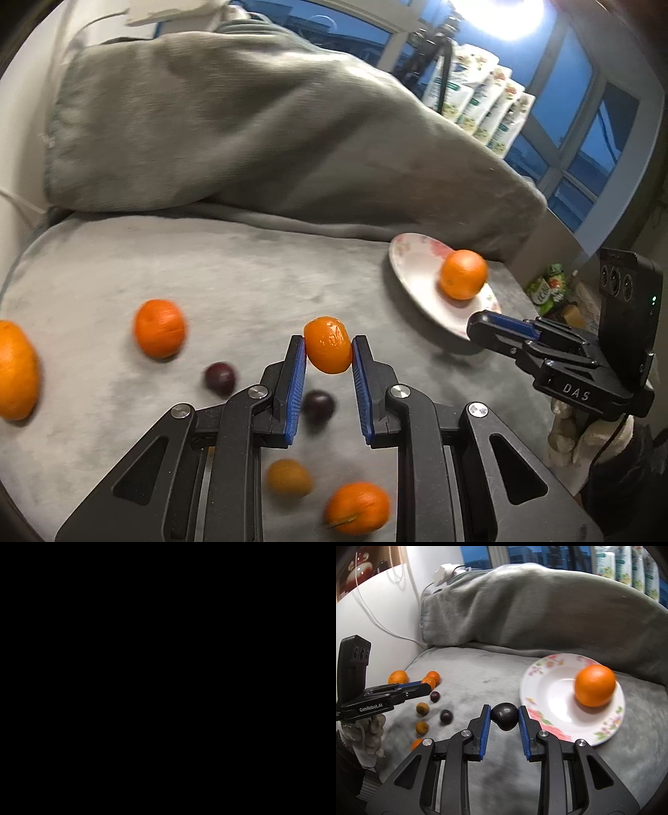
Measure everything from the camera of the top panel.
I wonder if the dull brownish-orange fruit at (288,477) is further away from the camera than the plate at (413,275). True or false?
False
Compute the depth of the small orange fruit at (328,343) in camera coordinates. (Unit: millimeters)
121
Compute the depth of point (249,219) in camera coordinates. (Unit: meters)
0.276
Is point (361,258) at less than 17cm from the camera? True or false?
False
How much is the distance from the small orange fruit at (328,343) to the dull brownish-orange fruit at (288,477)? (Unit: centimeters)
8.1
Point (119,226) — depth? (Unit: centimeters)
19.7
